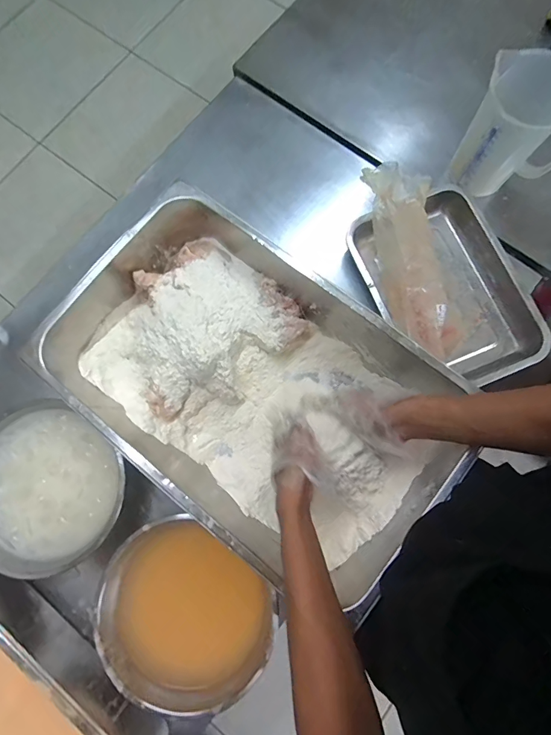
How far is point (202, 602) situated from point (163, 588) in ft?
0.181

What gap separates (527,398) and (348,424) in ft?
0.640

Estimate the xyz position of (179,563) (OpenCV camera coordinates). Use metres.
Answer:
(-0.128, 0.262, 0.532)

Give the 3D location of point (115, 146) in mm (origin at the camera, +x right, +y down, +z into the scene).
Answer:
(-689, -949, 1717)

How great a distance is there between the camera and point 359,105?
0.739 metres

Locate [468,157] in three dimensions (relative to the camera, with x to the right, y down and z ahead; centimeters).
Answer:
(30.3, -33.0, 62.6)

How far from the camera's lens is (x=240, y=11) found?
1.998 m

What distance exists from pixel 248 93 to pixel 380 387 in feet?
1.950

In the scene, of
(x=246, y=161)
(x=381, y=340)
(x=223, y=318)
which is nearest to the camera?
(x=381, y=340)

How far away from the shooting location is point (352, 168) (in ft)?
2.290

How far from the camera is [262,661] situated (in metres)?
0.502

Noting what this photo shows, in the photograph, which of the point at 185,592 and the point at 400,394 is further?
the point at 400,394

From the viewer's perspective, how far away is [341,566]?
21.47 inches

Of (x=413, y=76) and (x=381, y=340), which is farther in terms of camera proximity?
(x=413, y=76)

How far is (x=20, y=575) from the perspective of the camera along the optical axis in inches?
21.35

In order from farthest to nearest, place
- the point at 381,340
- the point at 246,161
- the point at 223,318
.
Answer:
the point at 246,161 > the point at 223,318 > the point at 381,340

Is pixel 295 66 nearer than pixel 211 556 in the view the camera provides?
No

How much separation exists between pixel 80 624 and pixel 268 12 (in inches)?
100.88

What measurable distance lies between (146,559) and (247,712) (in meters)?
1.095

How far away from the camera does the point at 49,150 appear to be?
172.4cm

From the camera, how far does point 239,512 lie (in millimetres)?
544

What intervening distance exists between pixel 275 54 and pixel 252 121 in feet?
0.524

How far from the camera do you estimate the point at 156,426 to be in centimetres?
59.0
